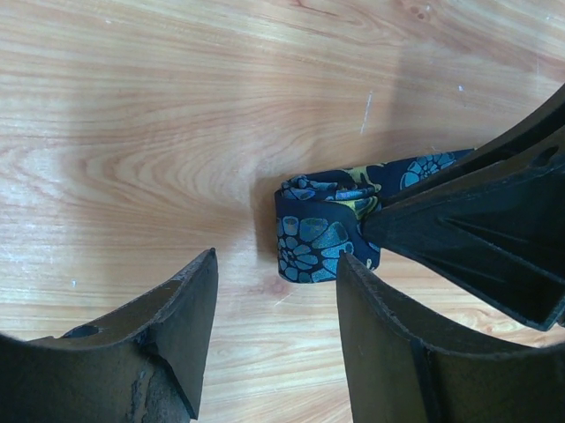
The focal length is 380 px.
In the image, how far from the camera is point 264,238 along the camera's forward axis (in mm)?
193

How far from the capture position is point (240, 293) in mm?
193

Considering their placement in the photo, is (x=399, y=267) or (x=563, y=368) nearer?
(x=563, y=368)

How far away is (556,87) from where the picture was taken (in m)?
0.269

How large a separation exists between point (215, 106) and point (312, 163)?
0.187 ft

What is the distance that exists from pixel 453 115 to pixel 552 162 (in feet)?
0.414

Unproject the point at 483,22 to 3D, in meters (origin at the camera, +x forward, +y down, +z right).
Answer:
(0.230, -0.115, 0.121)

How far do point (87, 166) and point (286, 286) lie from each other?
112mm

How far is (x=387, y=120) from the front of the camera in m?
0.213

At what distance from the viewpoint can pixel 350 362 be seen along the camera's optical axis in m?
0.115

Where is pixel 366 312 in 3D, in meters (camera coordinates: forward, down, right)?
(0.097, 0.026, 0.021)

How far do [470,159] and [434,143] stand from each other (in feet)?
0.251

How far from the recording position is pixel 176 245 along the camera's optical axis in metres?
0.175

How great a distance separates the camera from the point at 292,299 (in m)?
0.207

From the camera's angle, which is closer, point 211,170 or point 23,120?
point 23,120

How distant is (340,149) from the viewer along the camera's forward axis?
203mm

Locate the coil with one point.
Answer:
[319, 240]

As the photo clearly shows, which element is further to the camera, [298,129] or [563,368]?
[298,129]
